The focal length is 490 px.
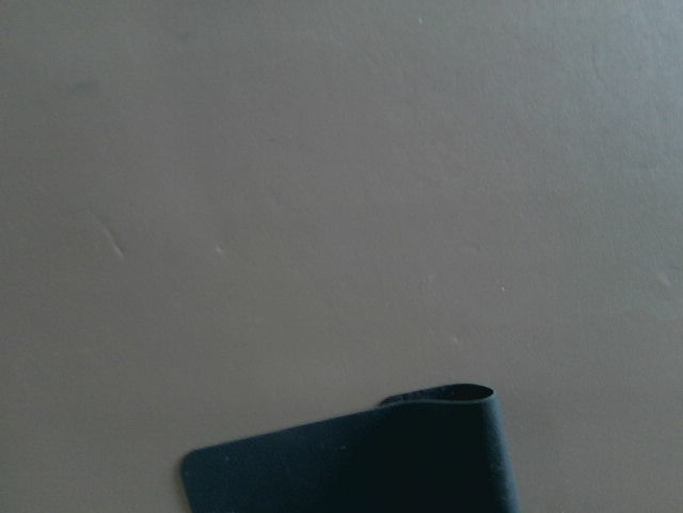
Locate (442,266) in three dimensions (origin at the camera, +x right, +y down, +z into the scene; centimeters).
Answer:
(4.3, 0.5, 21.5)

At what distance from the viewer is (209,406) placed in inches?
8.89

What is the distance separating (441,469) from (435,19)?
0.635 feet

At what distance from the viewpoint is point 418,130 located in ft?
0.69

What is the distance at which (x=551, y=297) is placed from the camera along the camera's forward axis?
215 millimetres

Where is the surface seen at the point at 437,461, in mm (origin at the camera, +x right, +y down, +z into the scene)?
(42, 92, 219)

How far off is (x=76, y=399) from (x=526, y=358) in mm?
206

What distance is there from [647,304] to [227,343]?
0.18m

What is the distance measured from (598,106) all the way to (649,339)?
10.3cm

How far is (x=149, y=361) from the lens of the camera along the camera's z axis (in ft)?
0.74

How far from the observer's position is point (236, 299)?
22.0 centimetres

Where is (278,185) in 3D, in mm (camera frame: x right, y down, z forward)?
(-28, -30, 214)

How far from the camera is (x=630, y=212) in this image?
21.0 cm

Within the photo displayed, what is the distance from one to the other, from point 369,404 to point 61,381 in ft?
0.47

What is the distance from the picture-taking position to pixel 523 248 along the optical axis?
21.3 cm

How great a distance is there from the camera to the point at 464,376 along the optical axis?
0.722 feet

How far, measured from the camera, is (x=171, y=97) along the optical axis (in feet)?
0.69

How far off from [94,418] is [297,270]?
0.387ft
